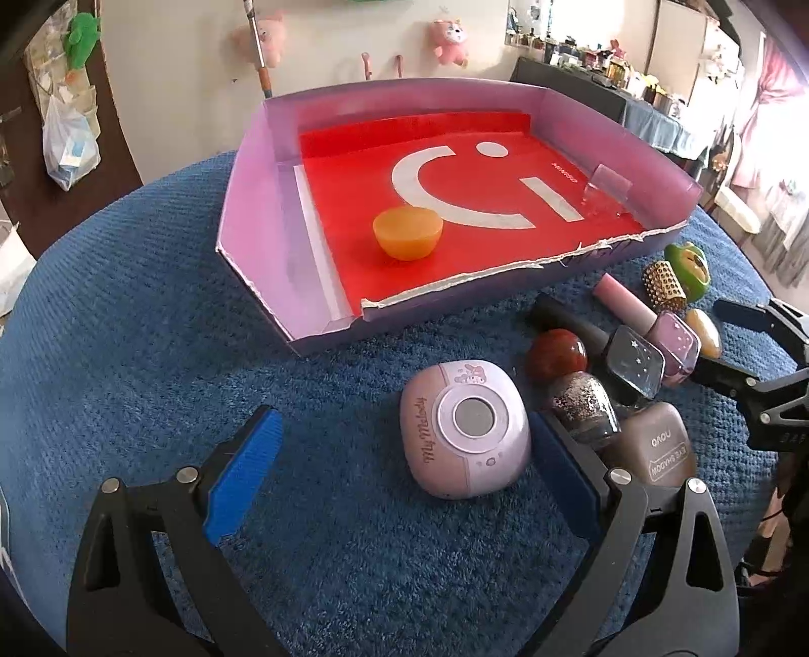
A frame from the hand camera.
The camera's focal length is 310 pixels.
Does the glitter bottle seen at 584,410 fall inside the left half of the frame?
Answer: No.
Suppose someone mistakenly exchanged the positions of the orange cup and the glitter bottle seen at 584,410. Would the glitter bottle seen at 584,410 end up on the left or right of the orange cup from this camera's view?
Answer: Left.
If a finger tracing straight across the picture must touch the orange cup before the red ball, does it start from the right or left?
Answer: Left.
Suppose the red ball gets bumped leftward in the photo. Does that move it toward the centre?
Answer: Yes.
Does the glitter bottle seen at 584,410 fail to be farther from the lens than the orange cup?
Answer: Yes.
